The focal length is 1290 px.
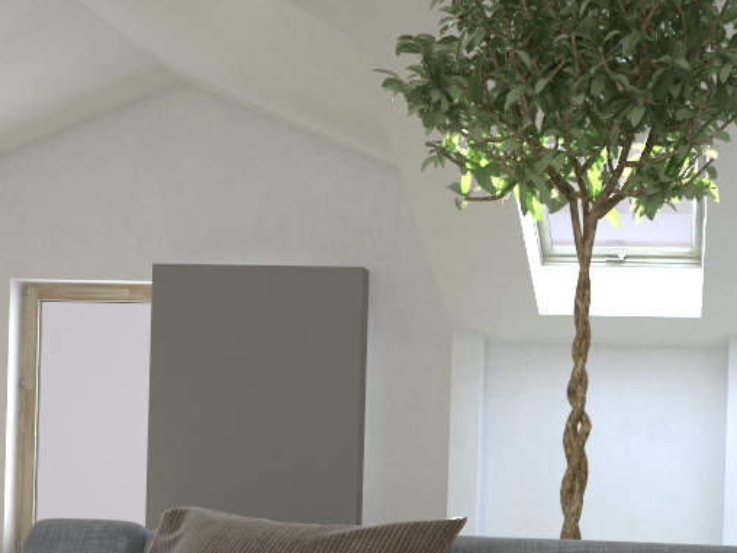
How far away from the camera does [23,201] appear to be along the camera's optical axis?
10752mm

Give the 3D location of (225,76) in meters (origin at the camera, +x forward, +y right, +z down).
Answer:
(9.30, -0.94, -1.33)

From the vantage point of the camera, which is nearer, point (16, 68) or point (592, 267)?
point (592, 267)

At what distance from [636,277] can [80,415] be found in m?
4.77

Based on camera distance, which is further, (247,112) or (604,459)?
(247,112)

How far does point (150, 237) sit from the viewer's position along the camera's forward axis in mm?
10460

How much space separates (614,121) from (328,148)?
25.2 ft

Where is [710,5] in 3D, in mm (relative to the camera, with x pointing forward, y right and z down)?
(2513, 655, -519)

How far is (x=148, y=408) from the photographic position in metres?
9.93

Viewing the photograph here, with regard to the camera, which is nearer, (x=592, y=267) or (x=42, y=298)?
(x=592, y=267)

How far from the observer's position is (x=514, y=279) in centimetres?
804

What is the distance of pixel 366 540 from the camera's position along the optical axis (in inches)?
80.2

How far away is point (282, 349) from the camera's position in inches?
384

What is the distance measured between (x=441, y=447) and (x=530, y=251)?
2329 mm

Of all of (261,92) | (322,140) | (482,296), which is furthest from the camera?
(322,140)

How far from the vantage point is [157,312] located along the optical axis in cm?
1002

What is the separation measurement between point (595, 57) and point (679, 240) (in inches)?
228

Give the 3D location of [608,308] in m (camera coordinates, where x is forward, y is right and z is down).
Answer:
(8.29, 1.54, 0.19)

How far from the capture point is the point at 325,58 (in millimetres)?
7082

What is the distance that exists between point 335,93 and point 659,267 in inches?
89.8

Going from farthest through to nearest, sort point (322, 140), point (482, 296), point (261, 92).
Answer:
point (322, 140), point (261, 92), point (482, 296)

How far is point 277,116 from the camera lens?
399 inches

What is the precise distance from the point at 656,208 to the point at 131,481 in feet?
27.8
